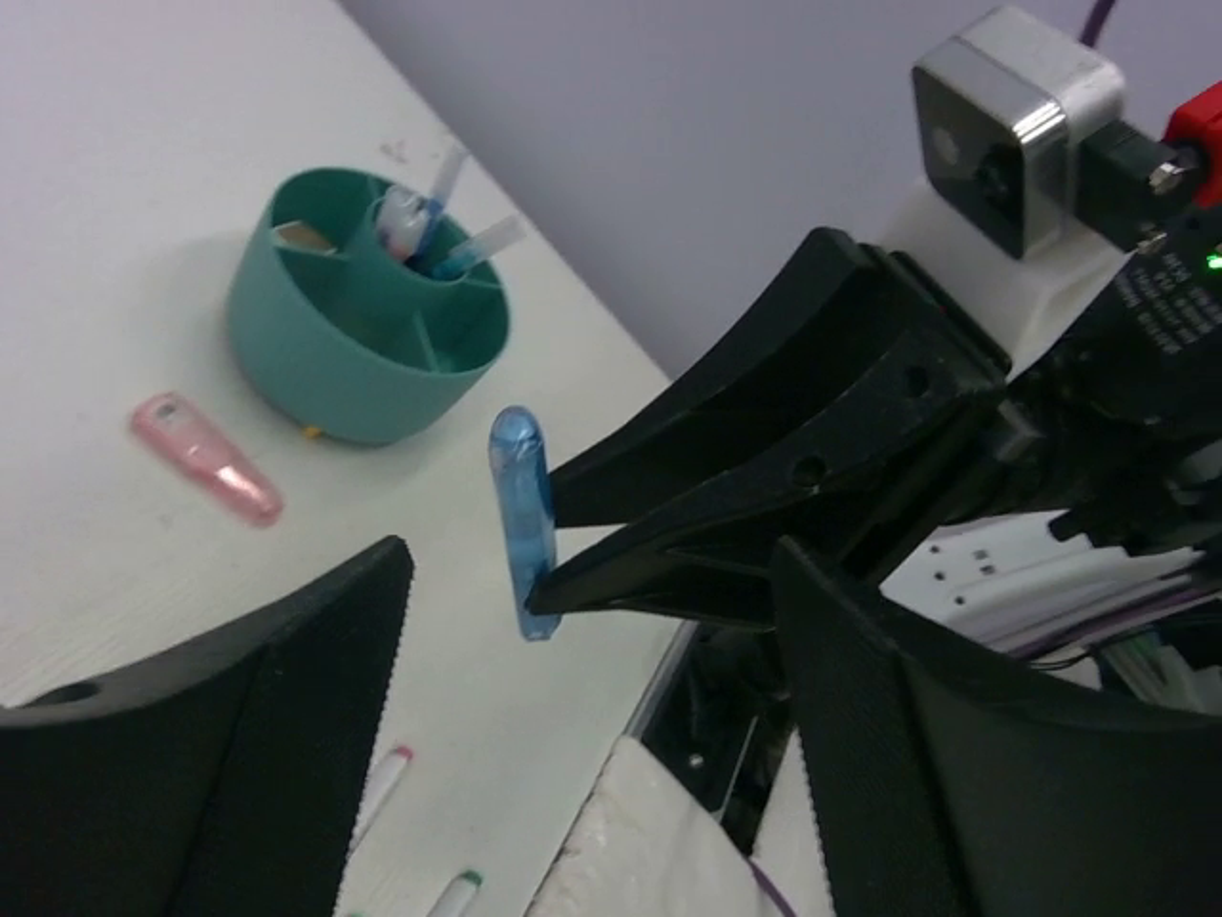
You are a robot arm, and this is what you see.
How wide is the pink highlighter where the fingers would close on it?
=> About 2.9 centimeters.
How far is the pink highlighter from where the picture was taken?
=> About 38.6 centimeters.
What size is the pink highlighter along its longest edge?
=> About 8.7 centimeters.
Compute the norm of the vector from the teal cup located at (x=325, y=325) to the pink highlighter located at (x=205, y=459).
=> About 10.0 centimeters.
